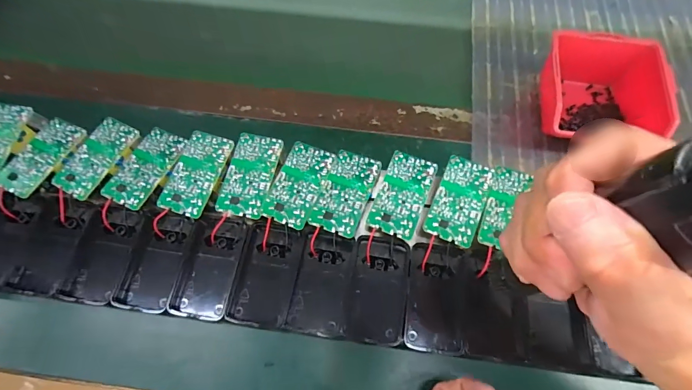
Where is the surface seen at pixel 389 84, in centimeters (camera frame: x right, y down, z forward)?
(5.5, -14.0, 45.9)

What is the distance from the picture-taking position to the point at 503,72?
44.4 centimetres

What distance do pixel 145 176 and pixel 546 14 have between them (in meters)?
0.524

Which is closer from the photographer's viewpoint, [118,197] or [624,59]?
[118,197]

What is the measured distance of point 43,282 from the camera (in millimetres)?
287

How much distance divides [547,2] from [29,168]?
24.42 inches

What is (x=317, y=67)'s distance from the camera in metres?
0.451

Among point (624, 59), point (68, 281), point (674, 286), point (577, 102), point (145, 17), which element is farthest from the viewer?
point (145, 17)

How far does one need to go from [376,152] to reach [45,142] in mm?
309

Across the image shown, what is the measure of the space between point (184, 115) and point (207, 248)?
0.532 feet

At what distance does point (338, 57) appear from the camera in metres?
0.456

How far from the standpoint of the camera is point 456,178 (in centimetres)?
31.3

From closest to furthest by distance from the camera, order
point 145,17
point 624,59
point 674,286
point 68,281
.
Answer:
point 674,286, point 68,281, point 624,59, point 145,17

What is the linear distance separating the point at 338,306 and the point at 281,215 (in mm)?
86

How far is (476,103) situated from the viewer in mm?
428

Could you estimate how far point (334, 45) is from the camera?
458 mm

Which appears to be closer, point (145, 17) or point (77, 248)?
point (77, 248)

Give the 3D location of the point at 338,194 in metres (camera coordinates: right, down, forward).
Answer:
(-0.006, -0.001, 0.306)

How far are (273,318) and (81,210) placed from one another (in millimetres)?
194

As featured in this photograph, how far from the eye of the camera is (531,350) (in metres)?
0.269

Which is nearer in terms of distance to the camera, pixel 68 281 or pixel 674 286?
pixel 674 286

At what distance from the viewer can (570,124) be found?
1.338 feet

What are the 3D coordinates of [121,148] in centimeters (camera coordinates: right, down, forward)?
(-19.7, -4.1, 31.7)
